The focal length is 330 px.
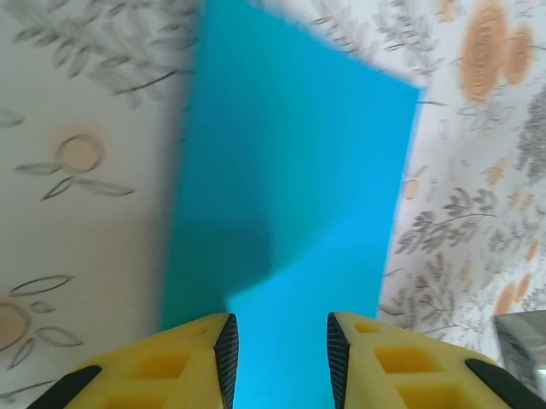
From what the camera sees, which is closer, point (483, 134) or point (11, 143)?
point (11, 143)

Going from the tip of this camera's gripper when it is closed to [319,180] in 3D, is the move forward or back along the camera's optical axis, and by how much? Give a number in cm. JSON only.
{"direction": "forward", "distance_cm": 2.1}

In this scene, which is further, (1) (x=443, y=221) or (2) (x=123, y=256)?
(1) (x=443, y=221)

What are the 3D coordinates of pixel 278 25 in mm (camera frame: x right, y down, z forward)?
(1, -51, 93)

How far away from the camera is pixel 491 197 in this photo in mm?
210

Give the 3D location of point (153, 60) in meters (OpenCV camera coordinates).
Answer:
(-0.028, -0.033, 0.076)

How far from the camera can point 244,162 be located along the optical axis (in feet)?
0.317

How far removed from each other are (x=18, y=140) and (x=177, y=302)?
0.183 ft

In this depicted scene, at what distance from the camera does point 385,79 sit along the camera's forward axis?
0.123 m

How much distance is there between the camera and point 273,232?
109 millimetres

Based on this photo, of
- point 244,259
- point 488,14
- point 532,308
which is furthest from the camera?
point 532,308

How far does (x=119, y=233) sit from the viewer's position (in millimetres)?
82

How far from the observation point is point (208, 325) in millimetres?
81

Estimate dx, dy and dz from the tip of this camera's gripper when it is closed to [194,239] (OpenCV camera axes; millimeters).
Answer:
(-25, -25, 0)

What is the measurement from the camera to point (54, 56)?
6.6cm

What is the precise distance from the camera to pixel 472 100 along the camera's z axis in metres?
0.166

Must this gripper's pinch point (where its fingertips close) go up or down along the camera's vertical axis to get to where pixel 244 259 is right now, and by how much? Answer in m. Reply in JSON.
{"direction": "up", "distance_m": 0.017}

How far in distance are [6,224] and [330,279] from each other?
0.338 ft

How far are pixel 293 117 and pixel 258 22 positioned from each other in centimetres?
2.8

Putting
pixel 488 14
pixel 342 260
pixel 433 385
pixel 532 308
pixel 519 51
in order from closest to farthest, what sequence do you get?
pixel 433 385 < pixel 342 260 < pixel 488 14 < pixel 519 51 < pixel 532 308

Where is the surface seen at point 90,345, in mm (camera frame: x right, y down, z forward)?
(-48, 36, 85)

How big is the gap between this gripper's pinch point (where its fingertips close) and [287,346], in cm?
3.8

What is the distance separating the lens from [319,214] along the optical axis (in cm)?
11.9

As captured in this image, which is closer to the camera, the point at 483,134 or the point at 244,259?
the point at 244,259

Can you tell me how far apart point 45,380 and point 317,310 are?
8.9cm

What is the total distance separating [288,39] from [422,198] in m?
0.105

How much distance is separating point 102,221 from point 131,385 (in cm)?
3.8
